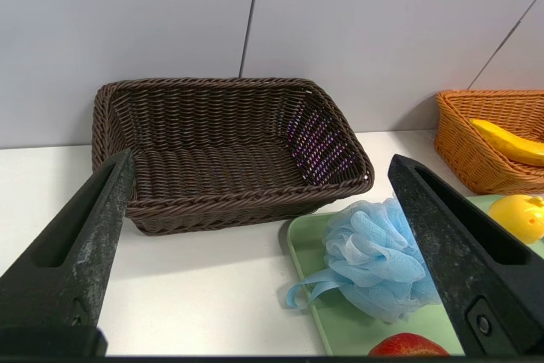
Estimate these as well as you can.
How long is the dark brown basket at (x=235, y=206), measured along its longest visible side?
29.6 cm
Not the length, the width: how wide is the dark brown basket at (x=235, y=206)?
18.9 cm
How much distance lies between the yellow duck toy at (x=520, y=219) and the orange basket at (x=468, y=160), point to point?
18.3 cm
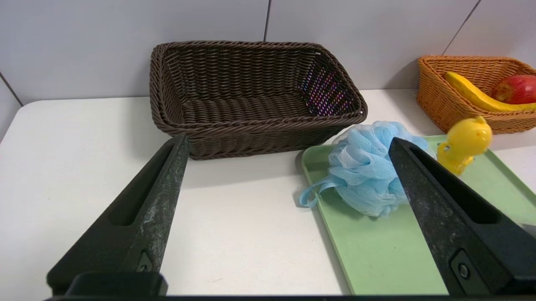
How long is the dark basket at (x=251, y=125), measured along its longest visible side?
29.5 cm
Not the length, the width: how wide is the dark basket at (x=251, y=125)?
19.0 cm
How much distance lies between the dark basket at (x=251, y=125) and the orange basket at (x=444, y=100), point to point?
40.4 cm
